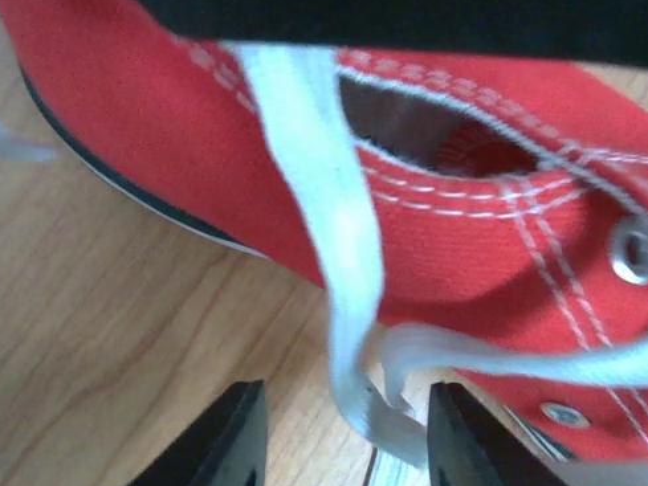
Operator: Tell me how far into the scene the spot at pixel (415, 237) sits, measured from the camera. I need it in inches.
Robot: 2.7 in
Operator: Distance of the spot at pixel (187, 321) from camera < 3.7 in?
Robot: no
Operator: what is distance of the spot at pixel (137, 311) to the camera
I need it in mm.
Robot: 119 mm
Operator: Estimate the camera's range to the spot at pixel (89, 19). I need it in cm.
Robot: 6.2 cm
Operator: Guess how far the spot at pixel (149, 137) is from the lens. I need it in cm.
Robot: 7.6 cm
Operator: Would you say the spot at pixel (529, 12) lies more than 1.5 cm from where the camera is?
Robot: yes
